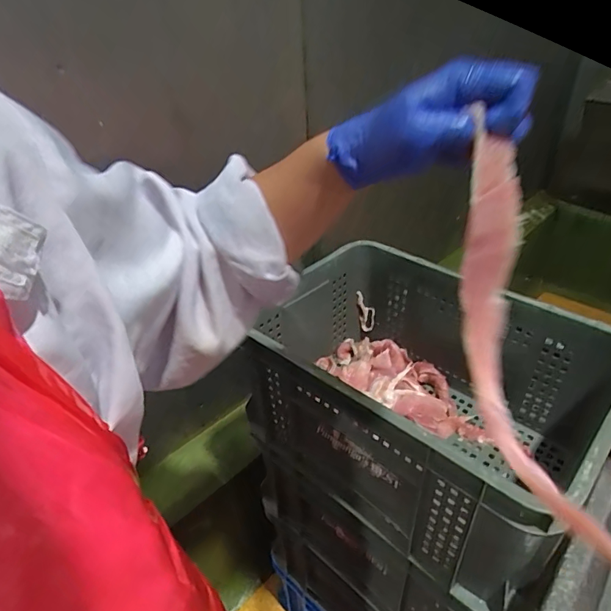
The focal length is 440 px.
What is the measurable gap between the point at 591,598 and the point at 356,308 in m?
0.598

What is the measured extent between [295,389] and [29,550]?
0.476m

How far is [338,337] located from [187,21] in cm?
62.0

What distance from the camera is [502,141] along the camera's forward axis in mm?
290

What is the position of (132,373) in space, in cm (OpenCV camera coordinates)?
(-11.3, 4.5, 28.9)

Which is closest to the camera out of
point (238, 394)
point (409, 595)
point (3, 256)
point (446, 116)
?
point (3, 256)

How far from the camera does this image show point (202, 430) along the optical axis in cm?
103.8

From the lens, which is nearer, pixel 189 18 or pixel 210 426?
pixel 189 18

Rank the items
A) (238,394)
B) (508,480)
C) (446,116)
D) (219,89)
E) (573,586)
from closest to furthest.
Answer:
(446,116) < (508,480) < (573,586) < (219,89) < (238,394)

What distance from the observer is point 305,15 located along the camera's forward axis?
0.768 m

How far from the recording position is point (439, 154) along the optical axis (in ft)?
1.051

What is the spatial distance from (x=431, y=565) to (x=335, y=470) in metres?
0.179

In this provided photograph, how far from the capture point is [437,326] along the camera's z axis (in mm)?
838

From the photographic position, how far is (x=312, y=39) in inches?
30.11

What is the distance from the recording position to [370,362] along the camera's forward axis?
86.8cm

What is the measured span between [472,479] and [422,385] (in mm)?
430

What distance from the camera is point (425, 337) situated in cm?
87.3

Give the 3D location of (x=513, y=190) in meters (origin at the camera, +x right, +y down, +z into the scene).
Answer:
(0.138, -0.076, 0.292)

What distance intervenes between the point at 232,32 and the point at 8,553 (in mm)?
901

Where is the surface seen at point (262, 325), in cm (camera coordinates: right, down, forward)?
(-7.1, 3.5, 74.0)

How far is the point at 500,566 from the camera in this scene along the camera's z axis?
1.596ft

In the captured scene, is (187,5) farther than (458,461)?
Yes

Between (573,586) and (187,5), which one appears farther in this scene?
(187,5)
